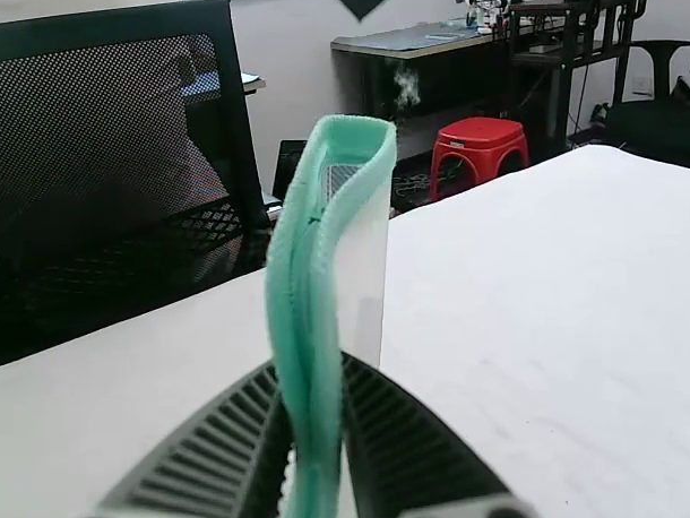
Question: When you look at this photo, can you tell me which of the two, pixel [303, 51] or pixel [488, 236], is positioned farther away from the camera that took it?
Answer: Between pixel [303, 51] and pixel [488, 236], the greater distance from the camera belongs to pixel [303, 51].

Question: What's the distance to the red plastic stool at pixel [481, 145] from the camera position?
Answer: In this image, the depth of the red plastic stool at pixel [481, 145] is roughly 1.88 m.

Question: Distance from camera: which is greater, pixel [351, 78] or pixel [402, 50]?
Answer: Of pixel [351, 78] and pixel [402, 50], the more remote from the camera is pixel [351, 78].

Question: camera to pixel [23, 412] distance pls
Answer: Pixel [23, 412] appears at a camera distance of 0.39 m.

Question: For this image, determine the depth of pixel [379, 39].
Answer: In camera coordinates, pixel [379, 39] has a depth of 2.14 m.

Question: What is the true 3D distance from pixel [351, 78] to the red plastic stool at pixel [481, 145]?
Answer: Measured in 3D, the distance from pixel [351, 78] to the red plastic stool at pixel [481, 145] is 0.75 m.

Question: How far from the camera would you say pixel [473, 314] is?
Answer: Along the camera's viewing axis, pixel [473, 314] is 0.41 m out.

